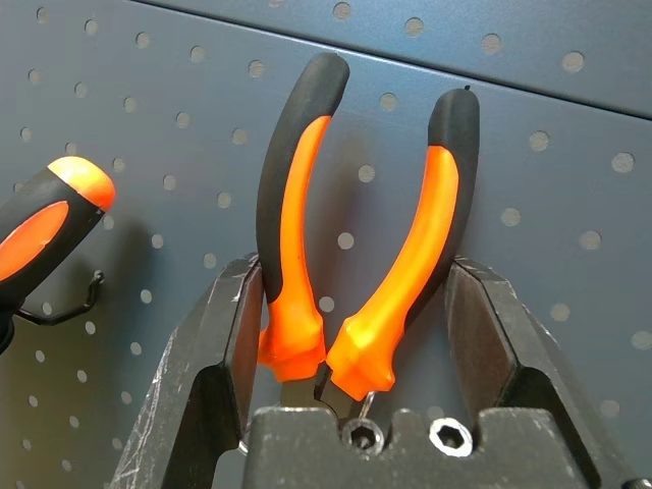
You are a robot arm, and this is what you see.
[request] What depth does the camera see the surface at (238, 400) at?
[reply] 0.093 m
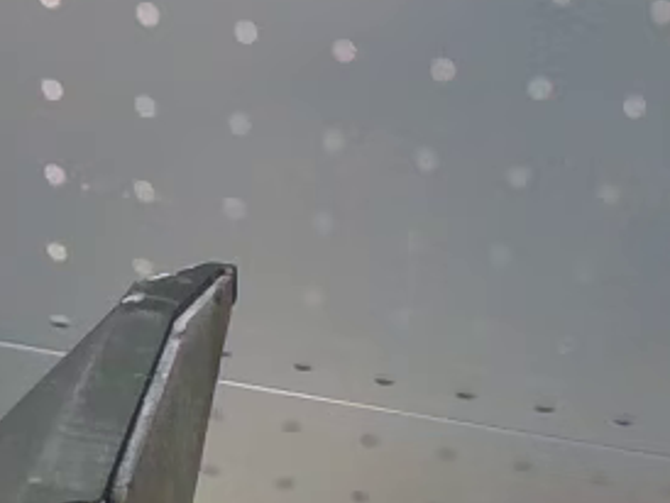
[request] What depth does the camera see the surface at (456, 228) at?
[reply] 0.251 m
